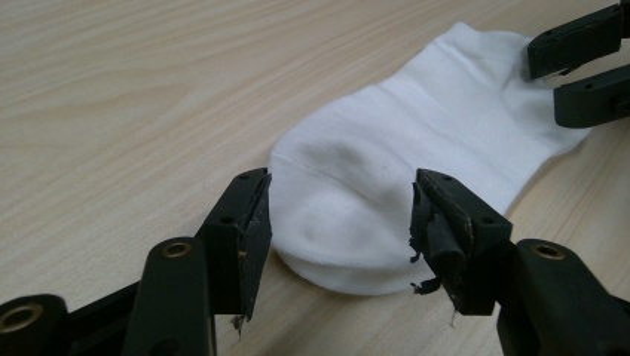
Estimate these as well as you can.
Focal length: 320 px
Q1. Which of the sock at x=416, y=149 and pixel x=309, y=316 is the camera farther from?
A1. Farther: the sock at x=416, y=149

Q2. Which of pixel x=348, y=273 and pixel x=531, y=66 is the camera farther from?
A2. Farther: pixel x=531, y=66

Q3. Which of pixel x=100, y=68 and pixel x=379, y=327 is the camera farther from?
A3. Farther: pixel x=100, y=68

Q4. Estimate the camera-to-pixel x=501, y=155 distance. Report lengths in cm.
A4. Around 15.2 cm.

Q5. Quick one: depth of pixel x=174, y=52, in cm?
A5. The depth is 16.2 cm.

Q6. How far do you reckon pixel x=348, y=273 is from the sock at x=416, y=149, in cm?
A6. My estimate is 6.6 cm.

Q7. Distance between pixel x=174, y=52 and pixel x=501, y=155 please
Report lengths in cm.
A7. About 16.8 cm apart.

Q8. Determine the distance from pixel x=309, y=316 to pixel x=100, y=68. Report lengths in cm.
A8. 14.4 cm or so.

